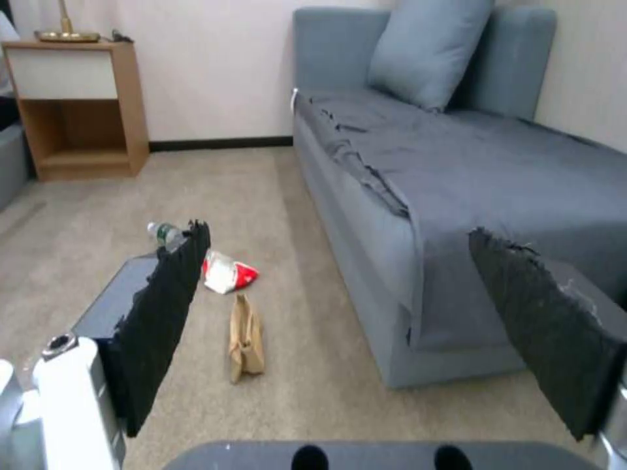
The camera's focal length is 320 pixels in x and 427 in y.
**Question:** depth from camera for the bottle seen at (x=164, y=232)
I need it in feet.
**Answer:** 3.3 feet

**Question:** depth from camera for the surface at (x=605, y=393)
I need it in feet.
**Answer:** 0.2 feet

**Question:** Depth estimate for the surface at (x=158, y=57), please. I need it in feet.
**Answer:** 5.5 feet

**Question:** If I'm looking through this camera, how far away is the surface at (x=558, y=118)? I need it in feet.
**Answer:** 3.6 feet

**Question:** I need to know which of the surface at (x=139, y=132) and the surface at (x=281, y=281) is farther from the camera.
**Answer:** The surface at (x=139, y=132)

**Question:** What's the distance from my viewpoint to the surface at (x=173, y=128)? I need it in feet.
**Answer:** 5.9 feet

**Question:** Report the depth value at the surface at (x=139, y=21). I need it in feet.
**Answer:** 5.2 feet

